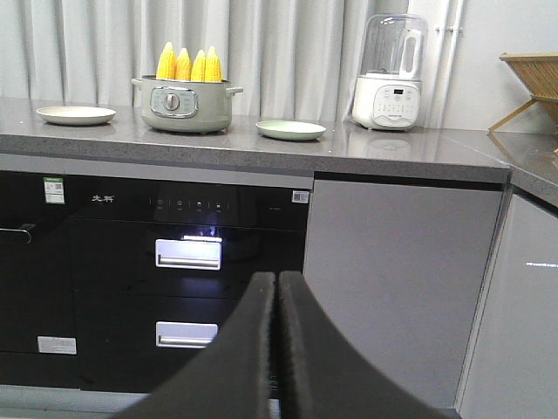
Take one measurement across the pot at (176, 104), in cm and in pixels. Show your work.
True size ≈ 22.9 cm
Edge pixels: (141, 102), (230, 108)
Size in pixels = √((230 − 141)² + (108 − 102)²) = 89 px
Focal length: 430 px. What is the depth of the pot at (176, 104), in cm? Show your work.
Distance from the camera = focal length × true size ÷ size in pixels = 430 × 22.9 ÷ 89 = 110.6 cm
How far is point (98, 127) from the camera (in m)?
1.135
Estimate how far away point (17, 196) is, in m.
1.044
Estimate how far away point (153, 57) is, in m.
1.551
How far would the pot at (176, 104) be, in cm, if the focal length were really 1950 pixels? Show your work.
Distance from the camera = focal length × true size ÷ size in pixels = 1950 × 22.9 ÷ 89 = 501.7 cm
